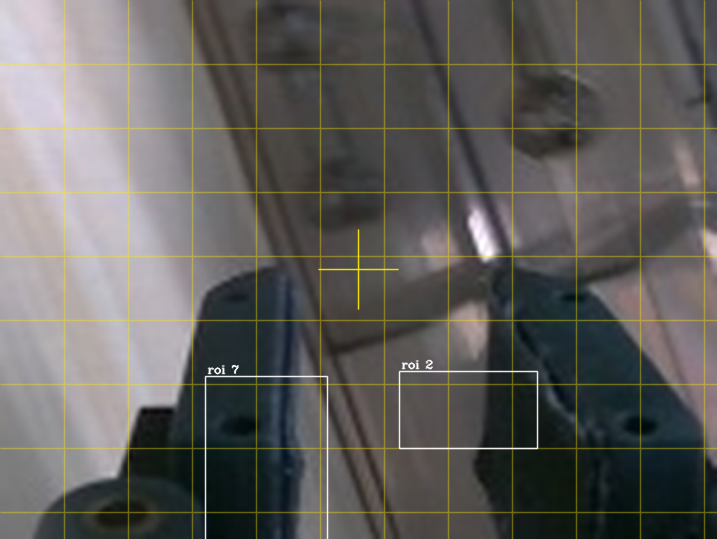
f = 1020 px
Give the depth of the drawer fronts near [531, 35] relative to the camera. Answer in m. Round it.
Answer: It's about 0.14m away.
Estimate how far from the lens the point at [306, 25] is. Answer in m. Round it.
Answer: That's 0.16m.
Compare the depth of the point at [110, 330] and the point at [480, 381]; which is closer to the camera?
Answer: Pretty sure it's the point at [110, 330].
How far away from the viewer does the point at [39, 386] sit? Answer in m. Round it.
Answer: 0.12m from the camera.
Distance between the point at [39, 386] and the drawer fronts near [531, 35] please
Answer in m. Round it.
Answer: Roughly 0.08m in a straight line.
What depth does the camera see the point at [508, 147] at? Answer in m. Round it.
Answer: Its depth is about 0.15m.
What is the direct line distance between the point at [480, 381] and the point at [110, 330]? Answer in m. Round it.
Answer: 0.06m
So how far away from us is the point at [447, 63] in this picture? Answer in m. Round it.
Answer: Close to 0.15m.
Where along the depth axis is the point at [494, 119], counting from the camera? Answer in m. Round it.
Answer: 0.15m or so.
